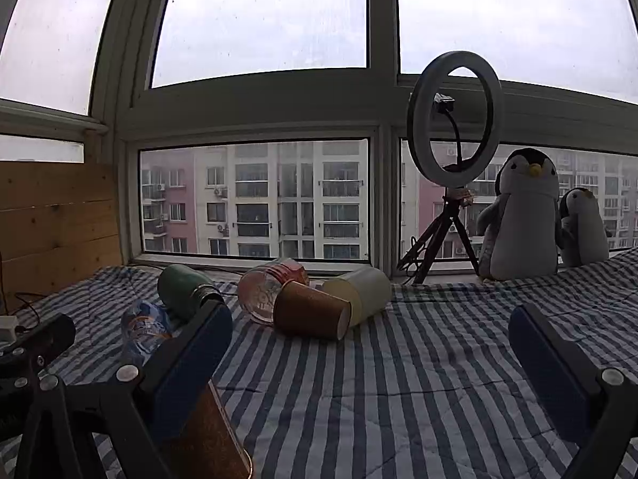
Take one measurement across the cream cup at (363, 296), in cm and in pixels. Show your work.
Physical size: about 7.1 cm
Opposite edges: (348, 272), (374, 314)
Size in the image = sqrt((374 - 348)^2 + (314 - 272)^2) = 49 px
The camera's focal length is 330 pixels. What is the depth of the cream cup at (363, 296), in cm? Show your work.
Distance from the camera = focal length * physical size / size in the image = 330 * 7.1 / 49 = 47.8 cm
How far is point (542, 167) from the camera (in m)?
0.632
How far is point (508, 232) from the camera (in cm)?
64.8
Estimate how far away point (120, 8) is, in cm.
61.4
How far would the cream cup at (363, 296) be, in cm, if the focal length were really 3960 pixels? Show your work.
Distance from the camera = focal length * physical size / size in the image = 3960 * 7.1 / 49 = 573.8 cm
